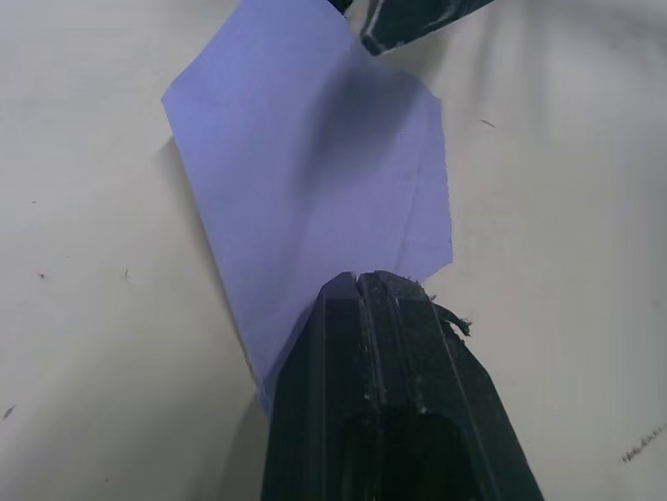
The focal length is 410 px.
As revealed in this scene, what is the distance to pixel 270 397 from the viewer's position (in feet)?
0.279

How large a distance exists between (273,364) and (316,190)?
0.145ft

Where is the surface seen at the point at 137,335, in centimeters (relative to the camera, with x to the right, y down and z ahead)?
(-4.4, 1.9, 9.0)

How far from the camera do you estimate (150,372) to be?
3.42 inches

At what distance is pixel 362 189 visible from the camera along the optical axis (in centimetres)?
10.9

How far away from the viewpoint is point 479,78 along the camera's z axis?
0.533ft

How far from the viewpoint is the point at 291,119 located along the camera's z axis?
109 mm

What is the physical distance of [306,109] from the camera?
112 mm

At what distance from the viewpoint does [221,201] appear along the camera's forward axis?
10.0 centimetres

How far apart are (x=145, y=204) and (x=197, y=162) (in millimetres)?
18

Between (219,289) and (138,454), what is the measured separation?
3.6 cm

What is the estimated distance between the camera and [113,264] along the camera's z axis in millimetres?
99

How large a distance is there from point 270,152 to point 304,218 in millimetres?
20

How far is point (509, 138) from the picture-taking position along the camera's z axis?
0.145 meters

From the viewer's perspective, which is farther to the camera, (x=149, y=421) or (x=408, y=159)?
(x=408, y=159)

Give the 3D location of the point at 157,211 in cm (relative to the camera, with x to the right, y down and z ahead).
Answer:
(-4.5, -1.0, 10.4)

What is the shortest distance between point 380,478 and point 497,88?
15.4 cm

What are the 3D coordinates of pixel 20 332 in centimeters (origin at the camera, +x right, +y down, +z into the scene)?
(-6.8, 1.8, 8.8)

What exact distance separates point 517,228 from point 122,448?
0.115m
